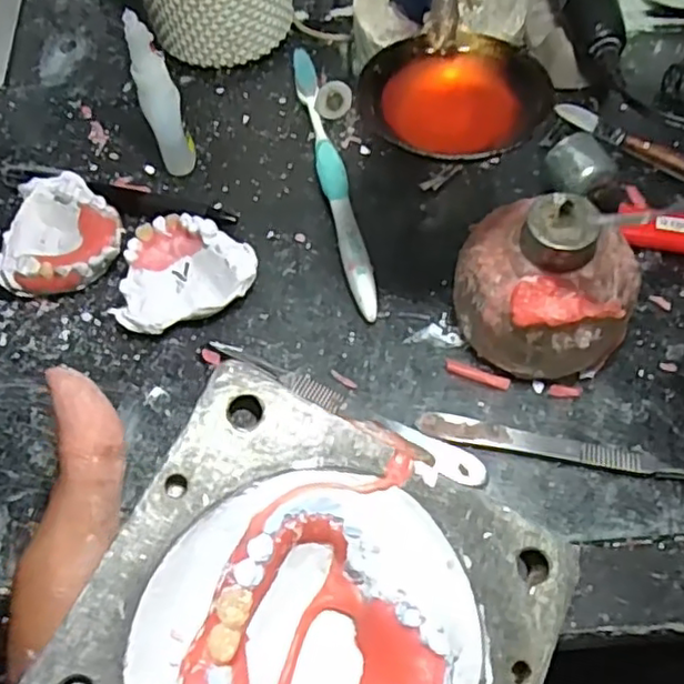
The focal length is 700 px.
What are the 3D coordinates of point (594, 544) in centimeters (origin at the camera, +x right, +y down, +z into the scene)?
(10.2, 8.2, 28.2)

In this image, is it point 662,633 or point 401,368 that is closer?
point 662,633

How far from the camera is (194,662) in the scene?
0.188 m

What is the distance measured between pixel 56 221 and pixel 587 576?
301 millimetres

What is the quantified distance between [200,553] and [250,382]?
2.07 inches

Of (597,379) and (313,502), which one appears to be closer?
(313,502)

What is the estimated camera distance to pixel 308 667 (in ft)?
0.652

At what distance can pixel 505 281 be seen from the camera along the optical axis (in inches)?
11.23

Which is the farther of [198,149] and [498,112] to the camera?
[198,149]

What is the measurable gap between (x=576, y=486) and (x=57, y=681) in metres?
0.206

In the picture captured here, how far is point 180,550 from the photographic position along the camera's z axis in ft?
0.654

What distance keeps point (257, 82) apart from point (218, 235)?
0.135 m

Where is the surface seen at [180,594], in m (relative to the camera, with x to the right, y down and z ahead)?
(-0.046, 0.071, 0.197)

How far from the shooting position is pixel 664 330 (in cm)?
32.5

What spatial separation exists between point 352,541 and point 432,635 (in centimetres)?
3.4

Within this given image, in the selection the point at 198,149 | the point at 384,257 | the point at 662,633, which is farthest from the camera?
the point at 198,149

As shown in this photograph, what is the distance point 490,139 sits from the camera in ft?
0.869

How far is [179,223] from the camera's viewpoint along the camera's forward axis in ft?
1.121

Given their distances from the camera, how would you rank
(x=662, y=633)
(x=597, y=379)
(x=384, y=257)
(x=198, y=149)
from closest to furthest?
1. (x=662, y=633)
2. (x=597, y=379)
3. (x=384, y=257)
4. (x=198, y=149)

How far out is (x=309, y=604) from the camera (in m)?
0.206

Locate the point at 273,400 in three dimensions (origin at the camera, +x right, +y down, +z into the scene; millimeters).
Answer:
(-21, 18, 217)

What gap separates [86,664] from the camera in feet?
0.596

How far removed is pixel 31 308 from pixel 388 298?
0.177m
